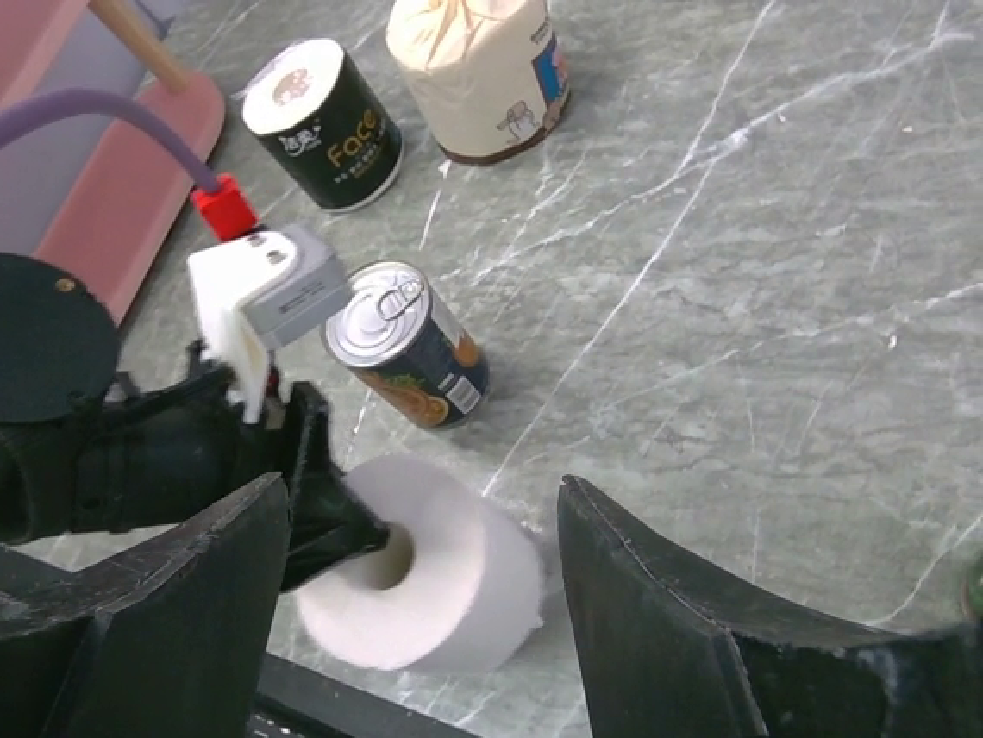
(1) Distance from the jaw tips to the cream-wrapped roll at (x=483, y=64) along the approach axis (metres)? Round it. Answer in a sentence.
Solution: Ignoring sideways offset, the cream-wrapped roll at (x=483, y=64) is ahead of the fingertips along the approach axis by 0.41 metres.
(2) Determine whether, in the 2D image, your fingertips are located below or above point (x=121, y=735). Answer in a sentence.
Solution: In the 2D image, the fingertips are above point (x=121, y=735).
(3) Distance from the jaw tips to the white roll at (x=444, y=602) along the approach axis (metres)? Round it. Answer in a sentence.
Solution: Ignoring sideways offset, the white roll at (x=444, y=602) is ahead of the fingertips along the approach axis by 0.06 metres.
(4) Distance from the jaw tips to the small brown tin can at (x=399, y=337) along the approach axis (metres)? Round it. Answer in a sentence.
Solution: Ignoring sideways offset, the small brown tin can at (x=399, y=337) is ahead of the fingertips along the approach axis by 0.21 metres.
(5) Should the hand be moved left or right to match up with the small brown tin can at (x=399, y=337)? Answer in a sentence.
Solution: With the gripper as reference, the small brown tin can at (x=399, y=337) sits to the left.
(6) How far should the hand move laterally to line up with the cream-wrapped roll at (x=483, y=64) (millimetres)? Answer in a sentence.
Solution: I need to move sideways to line up with the cream-wrapped roll at (x=483, y=64), and the move is 30 millimetres right.
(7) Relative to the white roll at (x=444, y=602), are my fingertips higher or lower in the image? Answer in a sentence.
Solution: The fingertips are higher in the image.
